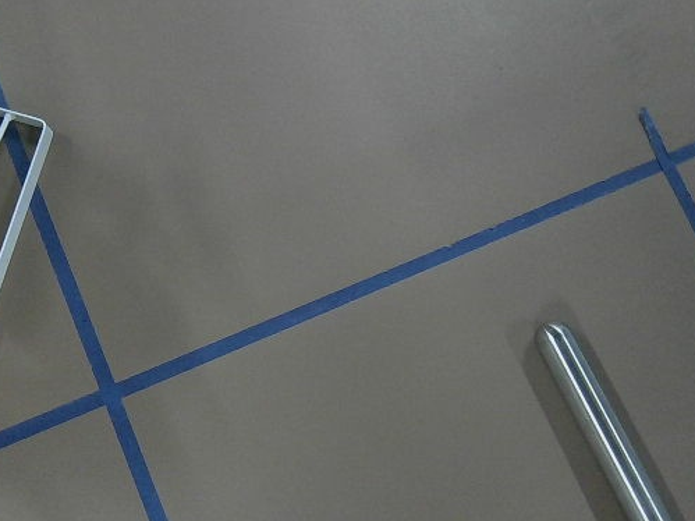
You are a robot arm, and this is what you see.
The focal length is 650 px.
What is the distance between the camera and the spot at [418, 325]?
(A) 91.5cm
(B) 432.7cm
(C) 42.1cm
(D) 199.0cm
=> C
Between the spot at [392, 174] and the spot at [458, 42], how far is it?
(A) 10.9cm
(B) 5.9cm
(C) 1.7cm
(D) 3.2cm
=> A
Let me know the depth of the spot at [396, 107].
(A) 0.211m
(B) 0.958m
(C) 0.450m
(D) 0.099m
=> C
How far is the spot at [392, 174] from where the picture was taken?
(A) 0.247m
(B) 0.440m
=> B
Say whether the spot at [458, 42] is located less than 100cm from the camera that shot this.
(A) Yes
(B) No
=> A
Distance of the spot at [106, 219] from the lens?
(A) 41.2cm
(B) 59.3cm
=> A
